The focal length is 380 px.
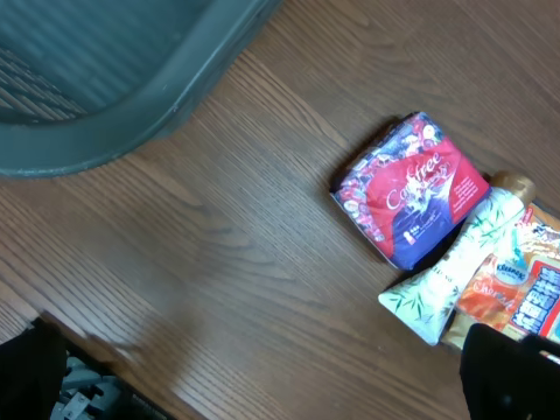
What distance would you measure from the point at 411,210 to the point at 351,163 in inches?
3.02

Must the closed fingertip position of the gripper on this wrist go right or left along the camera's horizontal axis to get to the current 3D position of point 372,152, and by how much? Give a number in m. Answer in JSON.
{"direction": "right", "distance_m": 0.100}

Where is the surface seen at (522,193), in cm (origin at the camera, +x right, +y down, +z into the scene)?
(26.5, -1.9, 42.9)

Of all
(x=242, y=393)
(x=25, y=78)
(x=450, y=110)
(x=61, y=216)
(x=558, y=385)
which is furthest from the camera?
(x=450, y=110)

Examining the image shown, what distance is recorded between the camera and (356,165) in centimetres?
39.2

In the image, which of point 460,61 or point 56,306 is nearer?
point 56,306

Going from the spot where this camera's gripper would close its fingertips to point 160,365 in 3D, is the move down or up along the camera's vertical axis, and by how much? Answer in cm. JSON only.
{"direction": "down", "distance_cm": 13.9}

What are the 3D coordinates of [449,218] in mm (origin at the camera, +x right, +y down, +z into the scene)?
(175, 9, 401)

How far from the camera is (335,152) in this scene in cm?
43.9

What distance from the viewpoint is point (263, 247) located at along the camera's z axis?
42.7 centimetres

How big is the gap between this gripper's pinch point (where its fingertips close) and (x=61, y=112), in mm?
240

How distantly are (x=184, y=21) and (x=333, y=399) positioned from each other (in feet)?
1.476

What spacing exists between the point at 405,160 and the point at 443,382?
28.1 cm

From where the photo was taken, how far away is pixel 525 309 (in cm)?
44.9

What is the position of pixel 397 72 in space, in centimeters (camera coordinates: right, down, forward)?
(13.6, -16.0, 44.9)

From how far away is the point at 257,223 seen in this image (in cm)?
42.5

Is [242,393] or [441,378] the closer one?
[242,393]

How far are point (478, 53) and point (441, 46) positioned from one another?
4.9cm

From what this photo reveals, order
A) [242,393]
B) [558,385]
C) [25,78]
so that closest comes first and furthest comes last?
[558,385] → [25,78] → [242,393]

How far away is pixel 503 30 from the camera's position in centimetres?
47.1

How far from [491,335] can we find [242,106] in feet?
1.220

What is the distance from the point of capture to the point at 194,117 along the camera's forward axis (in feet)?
1.345

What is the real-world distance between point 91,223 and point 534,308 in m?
0.505

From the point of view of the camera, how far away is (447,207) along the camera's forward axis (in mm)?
400

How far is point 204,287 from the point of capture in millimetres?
418

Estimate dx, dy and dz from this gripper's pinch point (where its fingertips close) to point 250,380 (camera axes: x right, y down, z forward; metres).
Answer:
(-0.028, 0.161, 0.335)
